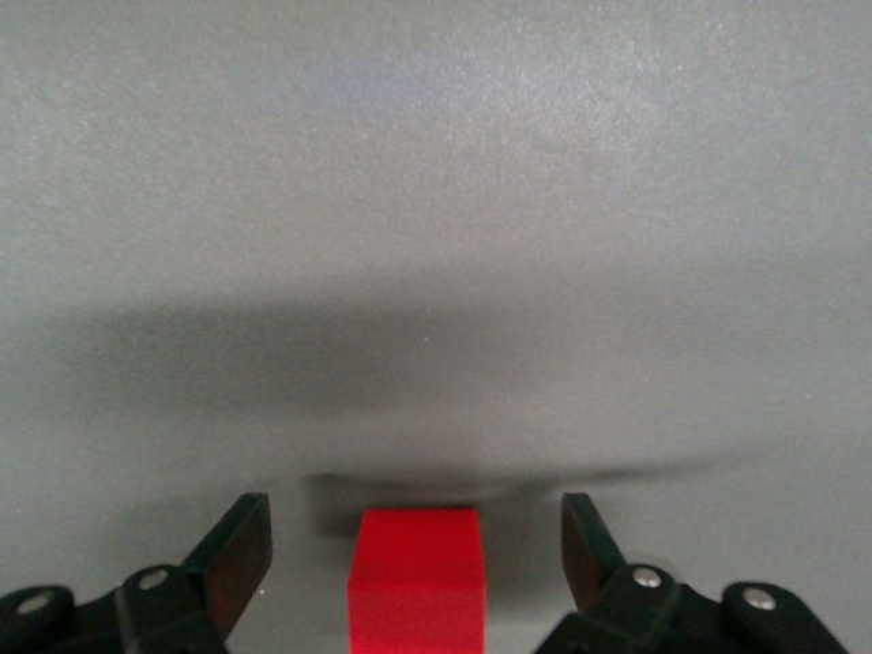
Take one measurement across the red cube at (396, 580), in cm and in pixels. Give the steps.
Actual size: about 3.4 cm
Edge pixels: (348, 580), (485, 580)
Size in pixels = 485 - 348 = 137 px
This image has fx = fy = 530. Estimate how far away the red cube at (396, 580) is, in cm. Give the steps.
Depth = focal length * actual size / size in pixels = 530 * 3.4 / 137 = 13.2 cm
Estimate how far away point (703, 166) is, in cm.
14.7
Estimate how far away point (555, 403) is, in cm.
15.9
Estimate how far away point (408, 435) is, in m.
0.16
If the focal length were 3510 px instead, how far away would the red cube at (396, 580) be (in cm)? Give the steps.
Depth = focal length * actual size / size in pixels = 3510 * 3.4 / 137 = 87.1 cm
